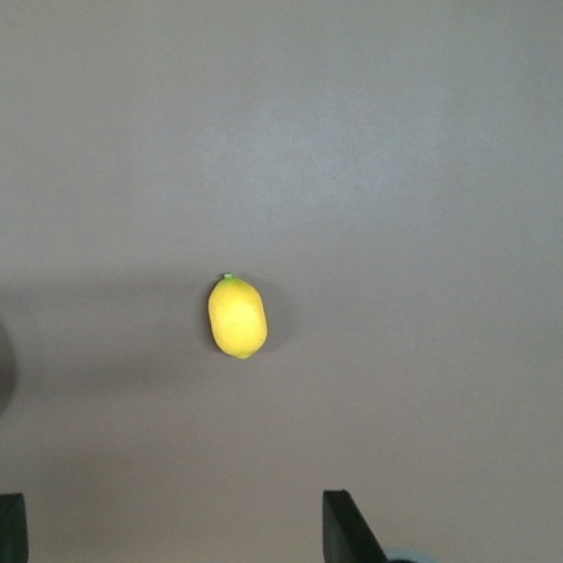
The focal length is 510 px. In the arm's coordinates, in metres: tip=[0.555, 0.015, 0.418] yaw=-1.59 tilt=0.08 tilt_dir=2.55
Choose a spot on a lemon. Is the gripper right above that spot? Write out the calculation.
Lemon: at (236, 306)
Where the gripper would land: (210, 305)
Offset right in the image ≈ 0.027 m
Offset up in the image ≈ 0.001 m
Image right, in the arm's axes = (cos(yaw), sin(yaw)) = (cos(-1.59), sin(-1.59)) = (-0.019, -1.000)
Image up, in the arm's axes = (-sin(yaw), cos(yaw)) = (1.000, -0.019)
Move = offset right × image right + offset up × image up = 0.027 × (-0.019, -1.000) + 0.001 × (1.000, -0.019) = (0.000, -0.027) m
New position = tip + move = (0.555, 0.015) + (0.000, -0.027) = (0.555, -0.012) m
Distance to move = √(0.000² + (-0.027)²) = 0.027 m
Lined up (within 0.02 m)? 0.027 ≥ 0.02, so no
